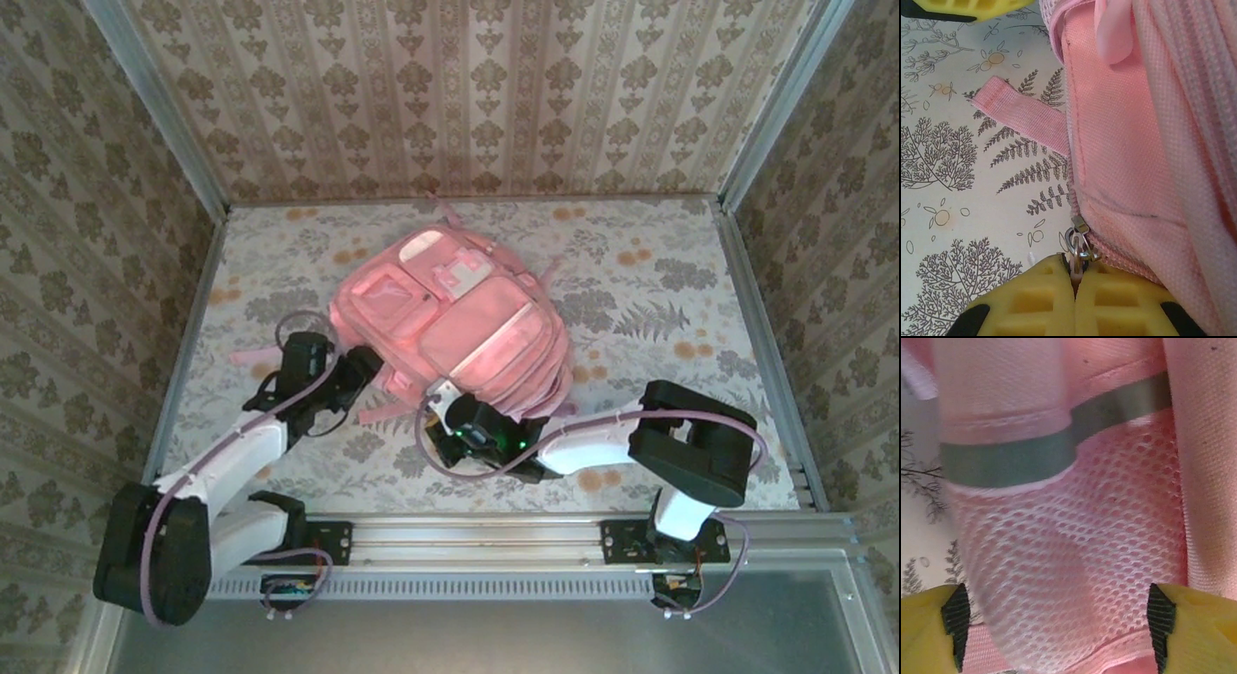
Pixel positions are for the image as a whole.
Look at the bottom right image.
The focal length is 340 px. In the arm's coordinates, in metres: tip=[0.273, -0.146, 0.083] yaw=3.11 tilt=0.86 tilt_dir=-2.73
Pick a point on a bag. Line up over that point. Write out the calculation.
Bag: at (1224, 398)
Spot straight below the gripper: (1057, 598)
Error right in the image: about 0.030 m
Error up in the image: about 0.054 m
Image right, in the arm's axes = (cos(yaw), sin(yaw)) = (cos(3.11), sin(3.11)) = (-1.000, 0.032)
Image up, in the arm's axes = (-sin(yaw), cos(yaw)) = (-0.032, -1.000)
Move = error right * image right + error up * image up = 0.030 * (-1.000, 0.032) + 0.054 * (-0.032, -1.000) = (-0.032, -0.053) m
New position = tip + move = (0.273, -0.146) + (-0.032, -0.053) = (0.241, -0.199) m
Length of the move = sqrt((-0.032)^2 + (-0.053)^2) = 0.062 m
Already lined up (within 0.02 m)? 0.062 >= 0.02, so no
